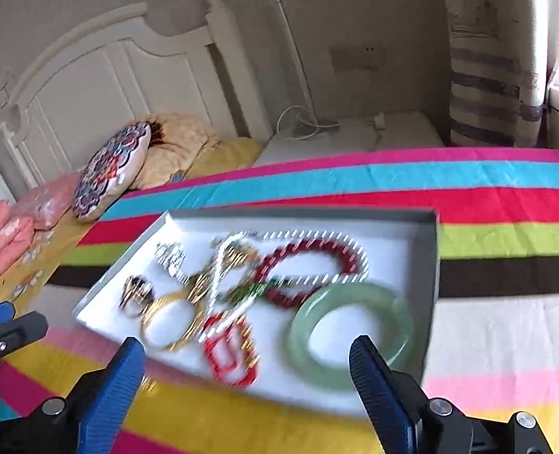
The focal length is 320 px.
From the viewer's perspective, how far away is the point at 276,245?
302 mm

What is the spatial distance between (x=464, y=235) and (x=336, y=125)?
2.578 feet

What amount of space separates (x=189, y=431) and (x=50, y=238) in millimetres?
1135

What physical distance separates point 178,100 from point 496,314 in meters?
1.170

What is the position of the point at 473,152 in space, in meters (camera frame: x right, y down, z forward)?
(0.257, -0.103, 0.363)

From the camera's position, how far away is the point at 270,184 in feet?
1.374

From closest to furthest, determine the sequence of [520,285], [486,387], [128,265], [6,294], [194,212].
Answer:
1. [486,387]
2. [520,285]
3. [128,265]
4. [194,212]
5. [6,294]

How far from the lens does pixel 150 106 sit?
1.122 m

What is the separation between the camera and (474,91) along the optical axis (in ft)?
1.953

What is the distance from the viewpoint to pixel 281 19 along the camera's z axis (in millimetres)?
815

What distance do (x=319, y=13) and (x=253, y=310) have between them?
0.963m

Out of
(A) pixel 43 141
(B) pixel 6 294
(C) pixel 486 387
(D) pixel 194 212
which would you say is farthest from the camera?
(A) pixel 43 141

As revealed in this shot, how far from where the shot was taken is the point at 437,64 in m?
0.842

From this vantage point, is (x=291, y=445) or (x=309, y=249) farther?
(x=309, y=249)

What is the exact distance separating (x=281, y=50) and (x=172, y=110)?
0.463 meters

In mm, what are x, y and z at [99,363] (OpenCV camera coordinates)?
(-158, 118, 233)

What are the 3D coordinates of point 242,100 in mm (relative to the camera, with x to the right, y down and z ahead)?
(-117, -433, 1032)

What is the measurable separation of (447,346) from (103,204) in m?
0.944

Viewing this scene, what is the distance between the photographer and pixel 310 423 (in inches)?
6.25

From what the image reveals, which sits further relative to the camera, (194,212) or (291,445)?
(194,212)

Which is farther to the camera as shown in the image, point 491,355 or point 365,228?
point 365,228

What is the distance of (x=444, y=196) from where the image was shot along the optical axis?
11.96 inches

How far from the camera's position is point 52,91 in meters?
1.133
